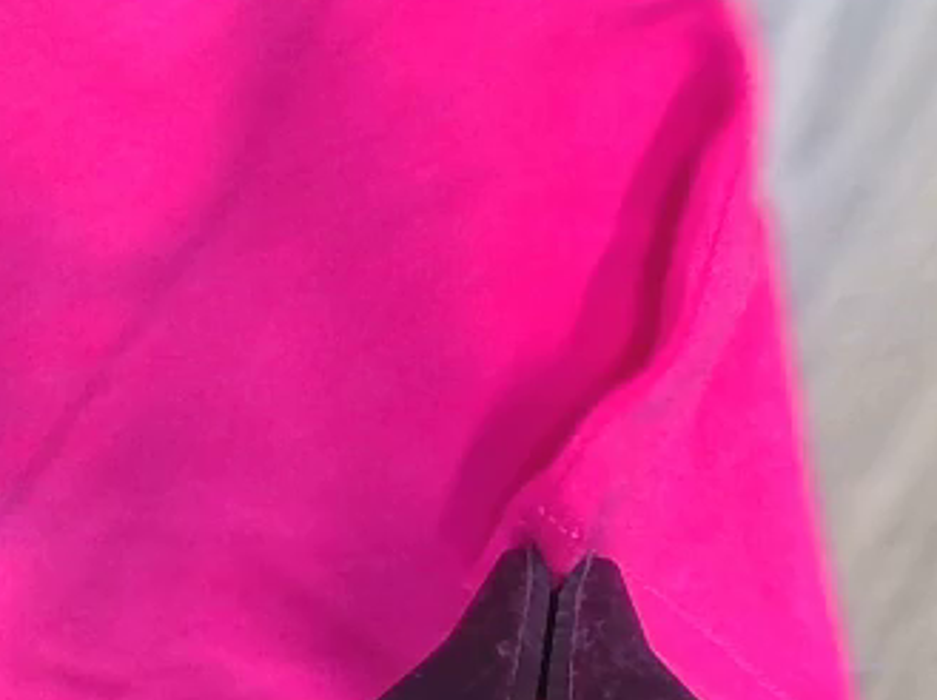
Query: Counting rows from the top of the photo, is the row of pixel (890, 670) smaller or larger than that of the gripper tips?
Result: larger
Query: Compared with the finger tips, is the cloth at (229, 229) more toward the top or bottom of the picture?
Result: top
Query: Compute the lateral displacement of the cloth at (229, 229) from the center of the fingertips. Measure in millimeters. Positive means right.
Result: -38
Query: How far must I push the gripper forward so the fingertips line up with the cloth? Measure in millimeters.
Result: 21
